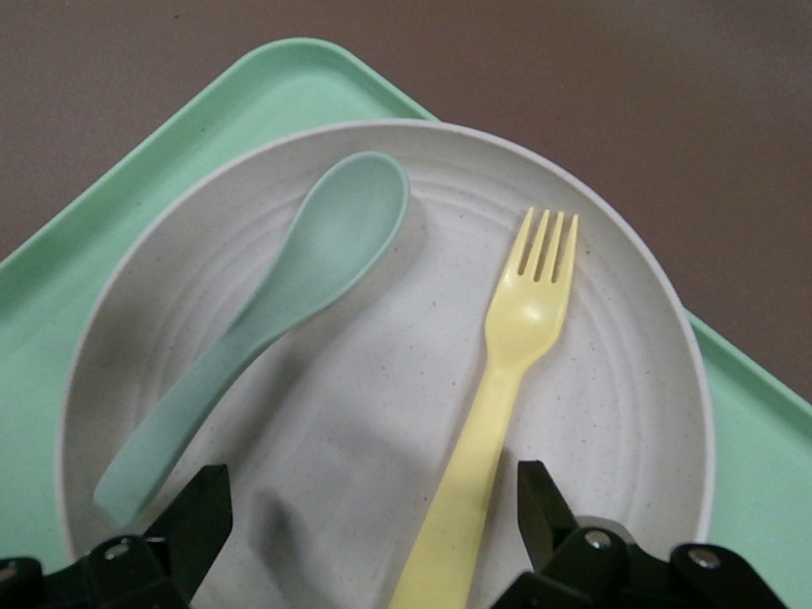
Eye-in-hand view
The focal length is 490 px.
Which direction should the gripper move sideways to give the plate at pixel (334, 434) a wide berth?
right
In the image, should the fork at pixel (530, 297) move up or down to reach the tray at pixel (292, 85)?
up
Which side should the fork at pixel (530, 297) be moved toward, right or left in this photo, to come in line with the gripper?
left
Looking at the picture, is the tray at pixel (292, 85) to the right or to the left of the fingertips?
left
Direction check: does moving the spoon at pixel (350, 215) to the fork at pixel (530, 297) mean going left or right in the image?
right
Please state whether the tray at pixel (292, 85) is down or up from the plate at pixel (334, 434) in the image frame.
up
In the camera frame, which vertical direction should the end effector take to move toward the spoon at pixel (350, 215): up or down?
up
